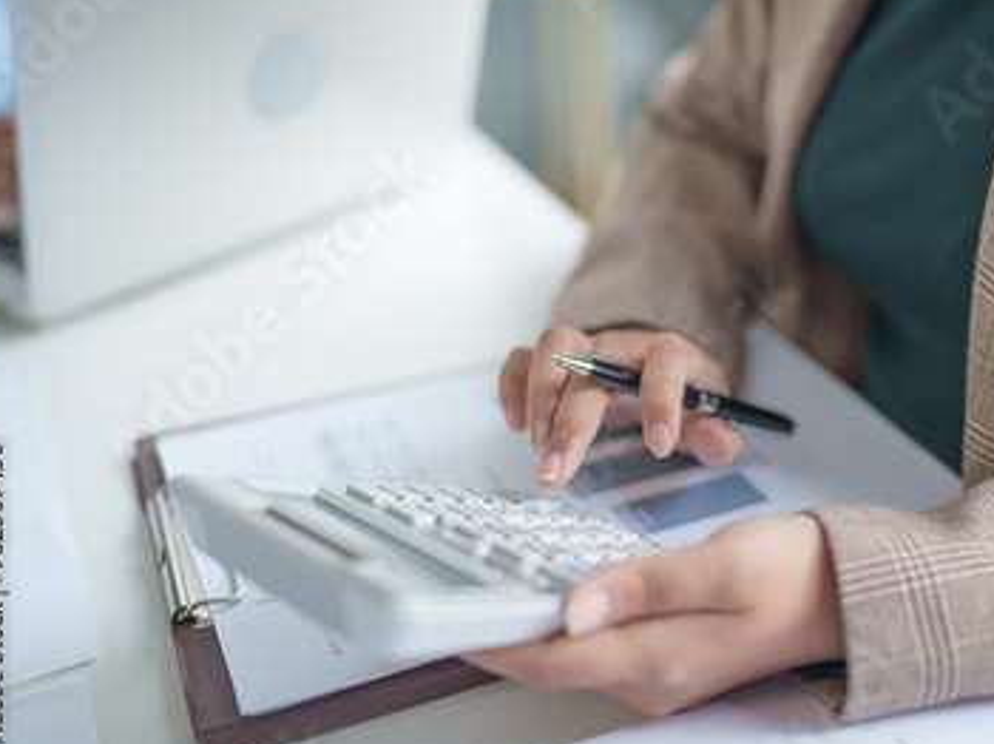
(1) how long the white calculator in real life
Answer in a sentence.
Solution: The physical length of the white calculator comes to roughly 6.2 inches.
(2) Where along the depth axis is the black pen, counting from the camera? Answer in a sentence.
Solution: The black pen sits 29.9 inches from the camera.
(3) Checking: how far is the white calculator from my camera right now? Answer in a sentence.
Solution: The distance from the camera to the white calculator comes out to 22.7 inches.
